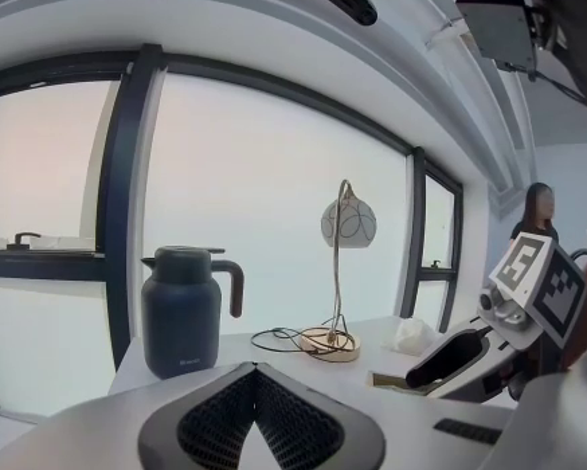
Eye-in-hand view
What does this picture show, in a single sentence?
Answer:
It shows a gripper's view of a white table by bright windows, with a dark jug, a small lamp and a marker-covered device on it or close by.
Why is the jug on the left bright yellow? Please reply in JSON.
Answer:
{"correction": "The jug on the left is not bright yellow; it is dark blue.", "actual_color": "dark blue"}
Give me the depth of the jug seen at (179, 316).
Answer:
About 23.9 centimeters.
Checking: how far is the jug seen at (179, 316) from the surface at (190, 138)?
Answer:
About 71.6 centimeters.
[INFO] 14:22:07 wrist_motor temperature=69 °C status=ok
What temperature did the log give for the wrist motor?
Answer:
The log gave a wrist motor temperature of 69 °C.
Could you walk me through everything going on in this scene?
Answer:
A white table stands by large, bright windows with dark frames, holding a dark blue jug with a handle and a small lamp with a patterned shade and a coiled cable. Dark, textured gripper fingers reach in from the bottom, and another device carrying black-and-white square markers sits on the right. A person with long dark hair is in the background on the right.
